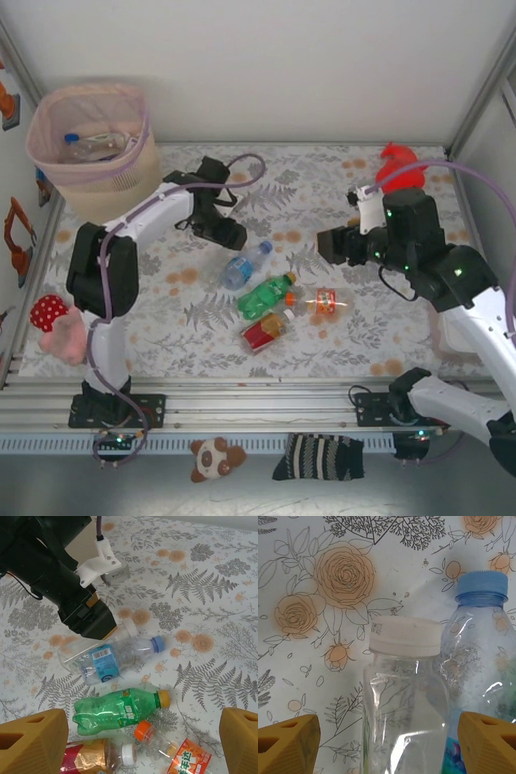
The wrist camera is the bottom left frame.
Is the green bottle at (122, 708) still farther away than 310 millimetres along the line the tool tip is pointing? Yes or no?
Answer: no
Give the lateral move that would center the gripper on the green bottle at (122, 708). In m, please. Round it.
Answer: 0.03 to the left
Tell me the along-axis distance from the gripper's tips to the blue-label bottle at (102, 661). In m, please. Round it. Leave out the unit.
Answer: 0.26
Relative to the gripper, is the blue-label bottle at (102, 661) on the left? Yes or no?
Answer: yes
